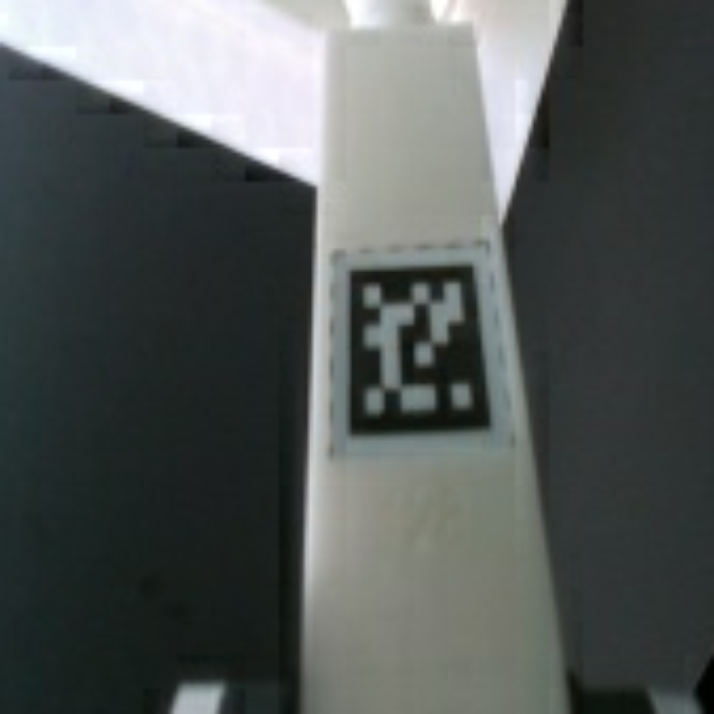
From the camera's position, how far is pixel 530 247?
240 millimetres

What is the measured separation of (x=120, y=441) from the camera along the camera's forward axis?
274 mm

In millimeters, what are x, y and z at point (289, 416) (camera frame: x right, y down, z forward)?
(-27, 13, 270)

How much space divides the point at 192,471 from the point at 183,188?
3.00 inches

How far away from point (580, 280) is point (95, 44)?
0.553 ft

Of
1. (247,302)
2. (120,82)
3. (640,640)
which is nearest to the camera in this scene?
(120,82)

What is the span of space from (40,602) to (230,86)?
19.1cm

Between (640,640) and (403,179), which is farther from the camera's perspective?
(640,640)

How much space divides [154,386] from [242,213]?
0.194 feet

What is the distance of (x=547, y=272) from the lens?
0.801 ft

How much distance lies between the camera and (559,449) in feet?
0.904

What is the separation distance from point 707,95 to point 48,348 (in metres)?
0.241

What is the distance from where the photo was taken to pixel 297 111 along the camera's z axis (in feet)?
0.636

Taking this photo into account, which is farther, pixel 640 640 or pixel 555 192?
pixel 640 640

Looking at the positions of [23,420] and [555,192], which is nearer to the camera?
[555,192]

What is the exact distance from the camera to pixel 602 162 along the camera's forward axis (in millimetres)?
228

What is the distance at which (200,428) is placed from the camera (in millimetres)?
272

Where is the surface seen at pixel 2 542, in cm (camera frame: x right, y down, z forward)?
(-15.2, 4.5, 29.4)

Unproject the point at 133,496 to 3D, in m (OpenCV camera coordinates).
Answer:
(-0.094, 0.033, 0.285)

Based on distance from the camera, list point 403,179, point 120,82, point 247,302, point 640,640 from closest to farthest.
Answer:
point 403,179
point 120,82
point 247,302
point 640,640

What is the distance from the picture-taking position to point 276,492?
0.934ft

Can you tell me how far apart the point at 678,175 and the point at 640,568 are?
117 mm

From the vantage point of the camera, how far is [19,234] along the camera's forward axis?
240mm
